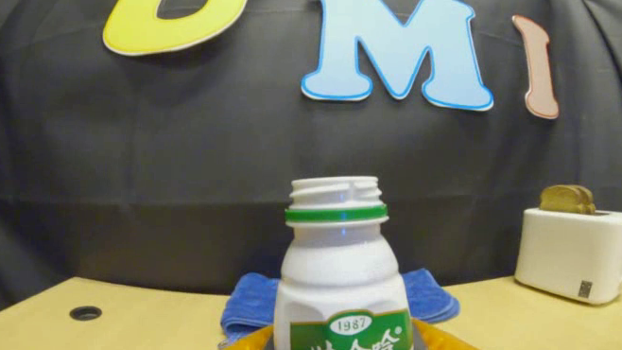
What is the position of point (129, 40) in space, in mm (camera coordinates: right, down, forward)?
(-360, -302, 457)

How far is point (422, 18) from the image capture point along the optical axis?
1.692 ft

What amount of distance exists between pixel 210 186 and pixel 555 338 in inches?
22.69

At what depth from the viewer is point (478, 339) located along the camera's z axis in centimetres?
28.8

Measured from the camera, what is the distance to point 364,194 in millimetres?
107

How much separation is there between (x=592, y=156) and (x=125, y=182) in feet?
3.592

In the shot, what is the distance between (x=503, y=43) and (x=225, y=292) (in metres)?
0.840

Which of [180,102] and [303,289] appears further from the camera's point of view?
[180,102]

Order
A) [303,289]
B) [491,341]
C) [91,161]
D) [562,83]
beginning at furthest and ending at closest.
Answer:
[562,83] > [91,161] > [491,341] > [303,289]

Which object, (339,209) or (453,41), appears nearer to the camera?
(339,209)

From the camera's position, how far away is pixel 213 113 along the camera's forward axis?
48.0 cm

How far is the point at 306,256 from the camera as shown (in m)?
0.104

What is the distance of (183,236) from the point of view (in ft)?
1.561

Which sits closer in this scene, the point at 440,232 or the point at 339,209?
the point at 339,209

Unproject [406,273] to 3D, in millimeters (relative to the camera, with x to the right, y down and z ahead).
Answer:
(171, 202, 497)

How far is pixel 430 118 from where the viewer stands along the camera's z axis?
1.669 feet

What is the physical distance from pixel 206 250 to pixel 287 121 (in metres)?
0.281

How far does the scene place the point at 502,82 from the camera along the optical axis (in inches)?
20.86

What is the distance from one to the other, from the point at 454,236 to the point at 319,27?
51.0 cm

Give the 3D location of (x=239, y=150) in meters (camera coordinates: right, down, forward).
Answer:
(-0.117, -0.045, 0.483)

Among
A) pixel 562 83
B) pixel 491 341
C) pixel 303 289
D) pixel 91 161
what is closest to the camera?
pixel 303 289

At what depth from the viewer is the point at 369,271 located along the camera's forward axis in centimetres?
9.9

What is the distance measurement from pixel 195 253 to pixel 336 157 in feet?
1.000
